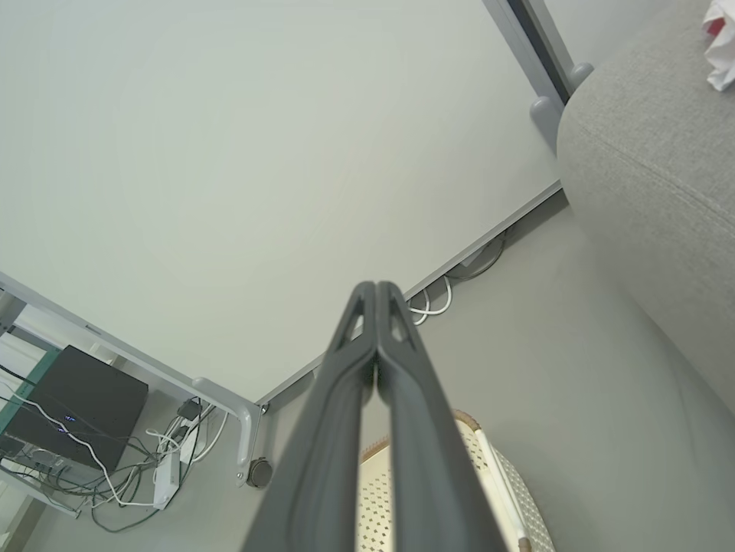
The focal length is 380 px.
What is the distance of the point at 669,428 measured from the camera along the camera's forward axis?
16.66 inches

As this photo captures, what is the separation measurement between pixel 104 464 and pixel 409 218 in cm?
173.9

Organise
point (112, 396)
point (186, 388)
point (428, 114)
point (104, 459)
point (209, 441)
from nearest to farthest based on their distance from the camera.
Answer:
1. point (428, 114)
2. point (186, 388)
3. point (209, 441)
4. point (104, 459)
5. point (112, 396)

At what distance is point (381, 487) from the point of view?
54.1cm

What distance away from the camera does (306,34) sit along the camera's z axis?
53.8cm

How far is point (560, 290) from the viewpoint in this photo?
2.128 feet

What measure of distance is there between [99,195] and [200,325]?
320 mm

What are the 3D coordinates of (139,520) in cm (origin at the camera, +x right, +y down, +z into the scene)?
(-75.1, 80.4, 121.9)

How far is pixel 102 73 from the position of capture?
544 millimetres

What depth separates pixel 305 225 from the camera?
2.334 feet

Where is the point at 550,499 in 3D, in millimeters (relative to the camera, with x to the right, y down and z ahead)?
(236, 288, 467)

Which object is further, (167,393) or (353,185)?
(167,393)

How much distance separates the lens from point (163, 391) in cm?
181.4

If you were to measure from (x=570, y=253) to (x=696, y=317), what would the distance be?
1.542ft

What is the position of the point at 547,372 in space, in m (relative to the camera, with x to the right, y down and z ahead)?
(0.281, 0.152, 0.574)

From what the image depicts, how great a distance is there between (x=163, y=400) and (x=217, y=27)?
1.69 metres

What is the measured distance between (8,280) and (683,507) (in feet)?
3.70

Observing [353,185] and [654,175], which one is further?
[353,185]

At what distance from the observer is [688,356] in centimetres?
32.0

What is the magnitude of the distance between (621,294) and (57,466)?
2101 millimetres

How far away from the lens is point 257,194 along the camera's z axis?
0.67 m

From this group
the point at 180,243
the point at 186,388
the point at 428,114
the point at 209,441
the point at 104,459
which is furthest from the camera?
the point at 104,459

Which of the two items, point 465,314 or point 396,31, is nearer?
point 396,31
